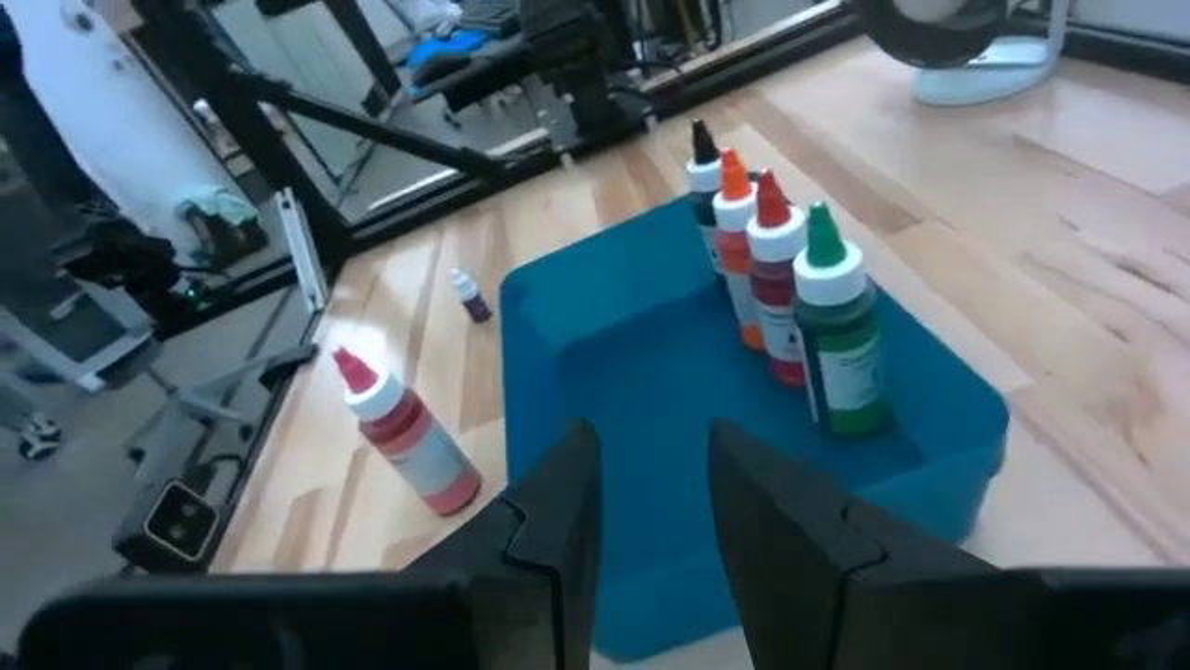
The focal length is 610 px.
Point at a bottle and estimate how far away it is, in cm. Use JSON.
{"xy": [402, 430], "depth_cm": 31.8}
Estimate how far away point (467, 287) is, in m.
0.502
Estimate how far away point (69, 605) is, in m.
0.036
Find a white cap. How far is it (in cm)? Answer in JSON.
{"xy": [832, 285], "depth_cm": 24.1}
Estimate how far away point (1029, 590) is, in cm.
3.6
